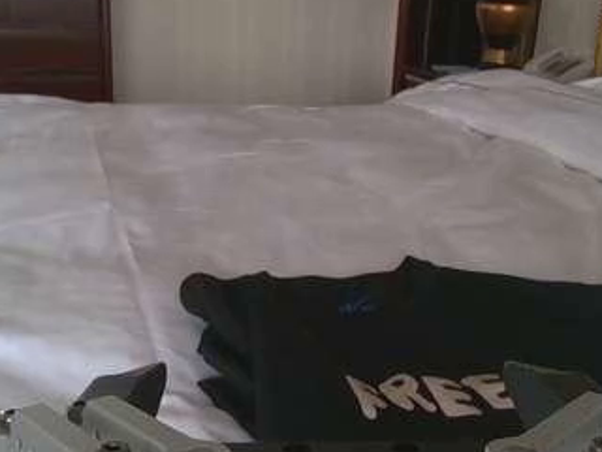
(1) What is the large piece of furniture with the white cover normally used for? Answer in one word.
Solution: Sleeping
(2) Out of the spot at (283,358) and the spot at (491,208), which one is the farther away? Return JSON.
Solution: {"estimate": "spot at (491,208)"}
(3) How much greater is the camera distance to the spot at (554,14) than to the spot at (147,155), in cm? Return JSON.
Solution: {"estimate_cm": 161.8}
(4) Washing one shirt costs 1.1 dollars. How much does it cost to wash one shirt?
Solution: Washing one shirt costs 1.1 dollars.
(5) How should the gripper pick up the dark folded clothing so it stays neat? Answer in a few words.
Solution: Gently, keeping it folded
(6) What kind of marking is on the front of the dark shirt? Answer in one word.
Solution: Lettering
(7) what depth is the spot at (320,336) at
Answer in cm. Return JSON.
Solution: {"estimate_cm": 66.7}
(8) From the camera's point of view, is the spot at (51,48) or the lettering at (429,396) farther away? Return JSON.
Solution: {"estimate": "spot at (51,48)"}
